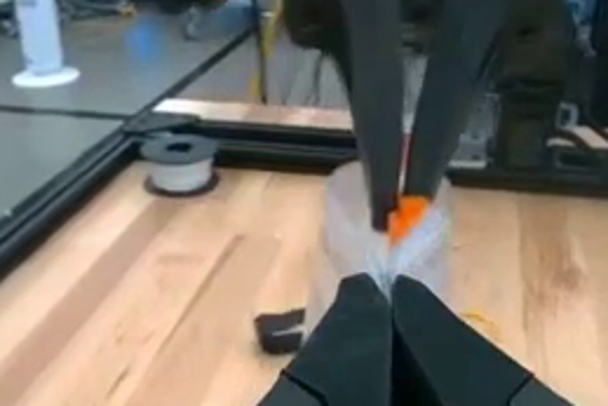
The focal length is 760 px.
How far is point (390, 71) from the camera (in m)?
0.168
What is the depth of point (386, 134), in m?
0.164
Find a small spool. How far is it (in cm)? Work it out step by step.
Pixel: (177, 153)
Edges: (149, 165), (212, 165)
Size in pixels = 212 - 149 = 63 px
Physical size: about 5.5 cm
Distance from the camera = focal length * physical size / size in pixels = 760 * 5.5 / 63 = 66.3 cm
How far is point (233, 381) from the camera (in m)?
0.439
